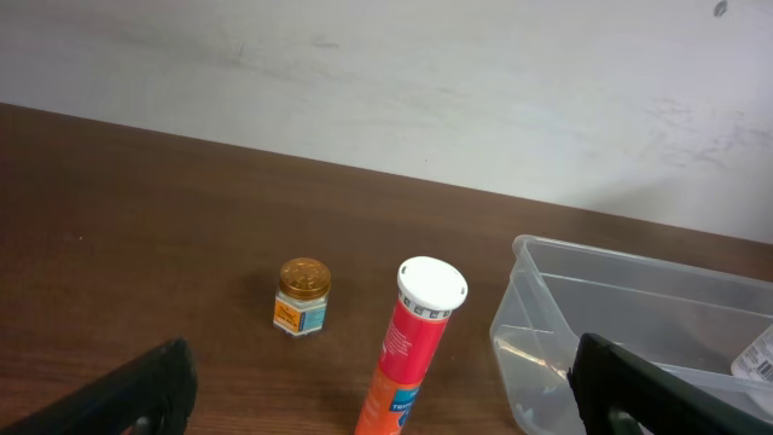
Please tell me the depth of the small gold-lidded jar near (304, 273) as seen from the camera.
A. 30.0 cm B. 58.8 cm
A

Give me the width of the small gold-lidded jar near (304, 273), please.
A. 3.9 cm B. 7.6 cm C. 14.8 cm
A

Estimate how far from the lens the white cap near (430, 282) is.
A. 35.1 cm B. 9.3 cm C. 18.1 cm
C

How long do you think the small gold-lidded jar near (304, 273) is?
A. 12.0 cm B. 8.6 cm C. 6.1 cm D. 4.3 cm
C

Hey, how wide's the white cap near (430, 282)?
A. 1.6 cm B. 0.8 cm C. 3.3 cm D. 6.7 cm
C

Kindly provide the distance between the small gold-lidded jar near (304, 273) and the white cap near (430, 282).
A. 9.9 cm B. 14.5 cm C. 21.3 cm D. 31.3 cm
B

